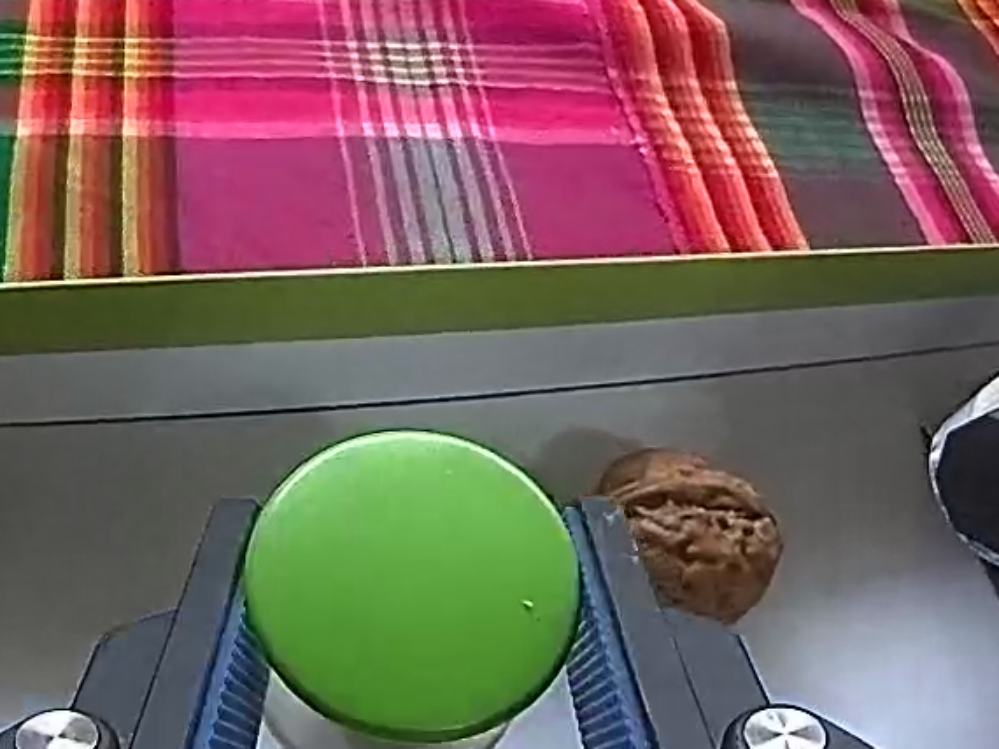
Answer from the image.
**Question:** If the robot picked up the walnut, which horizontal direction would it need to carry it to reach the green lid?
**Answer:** left

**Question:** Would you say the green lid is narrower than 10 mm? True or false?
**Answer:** False

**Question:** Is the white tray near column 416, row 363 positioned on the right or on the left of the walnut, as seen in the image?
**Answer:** left

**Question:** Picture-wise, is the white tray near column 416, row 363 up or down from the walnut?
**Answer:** up

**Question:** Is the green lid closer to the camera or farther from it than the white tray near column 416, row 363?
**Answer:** closer

